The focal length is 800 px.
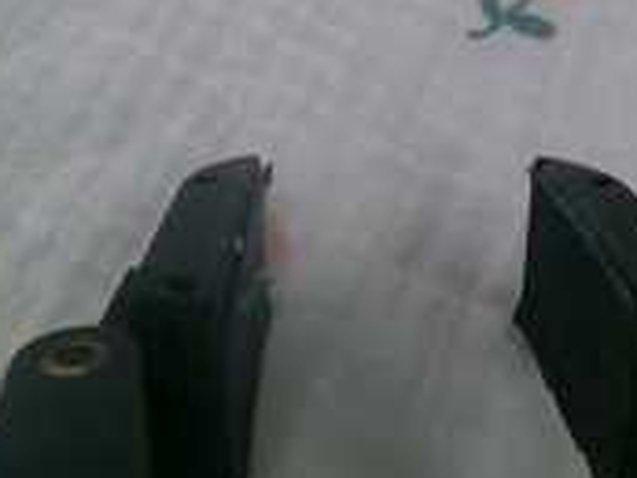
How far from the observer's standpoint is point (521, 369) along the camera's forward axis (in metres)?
0.11

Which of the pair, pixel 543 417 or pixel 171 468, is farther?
pixel 543 417

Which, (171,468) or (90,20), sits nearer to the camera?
(171,468)

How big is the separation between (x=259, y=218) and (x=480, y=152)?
0.05 metres

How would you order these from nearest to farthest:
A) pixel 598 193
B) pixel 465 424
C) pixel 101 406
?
pixel 101 406 → pixel 598 193 → pixel 465 424

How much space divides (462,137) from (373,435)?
0.159ft

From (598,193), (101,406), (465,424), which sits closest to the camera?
(101,406)

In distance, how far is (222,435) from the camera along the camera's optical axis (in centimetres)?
7.4

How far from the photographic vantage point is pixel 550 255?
0.09m

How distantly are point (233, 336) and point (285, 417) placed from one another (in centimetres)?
3.3

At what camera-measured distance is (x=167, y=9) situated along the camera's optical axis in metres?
0.13

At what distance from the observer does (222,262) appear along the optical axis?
2.94 inches

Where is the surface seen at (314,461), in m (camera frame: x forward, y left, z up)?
(0.105, 0.000, -0.028)

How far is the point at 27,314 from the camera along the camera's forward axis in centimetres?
10.6

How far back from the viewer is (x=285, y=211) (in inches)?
4.59

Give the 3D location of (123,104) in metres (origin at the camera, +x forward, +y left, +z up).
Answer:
(0.118, 0.029, 0.020)

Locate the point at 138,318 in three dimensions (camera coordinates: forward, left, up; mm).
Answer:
(70, 16, -7)

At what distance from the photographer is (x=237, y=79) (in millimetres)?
123

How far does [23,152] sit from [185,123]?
0.02 meters

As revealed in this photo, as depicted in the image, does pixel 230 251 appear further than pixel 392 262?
No

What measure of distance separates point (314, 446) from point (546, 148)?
0.197ft

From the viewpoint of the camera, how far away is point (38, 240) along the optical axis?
10.9 centimetres
